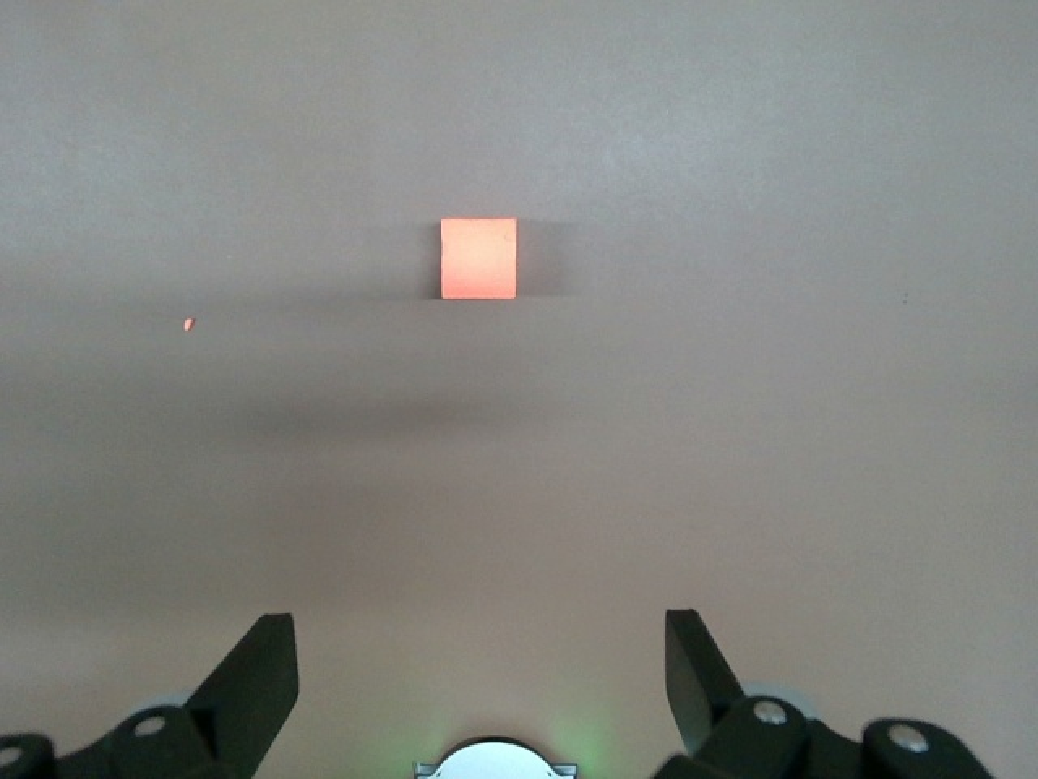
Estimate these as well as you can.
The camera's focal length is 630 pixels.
Input: Measured side to side, is the orange block at column 477, row 263 larger than 3.5 centimetres? True or false?
Output: True.
Input: From the camera, how far is the orange block at column 477, row 263 in cm? A rough figure will do. Spell it out.
Output: Fifty centimetres.
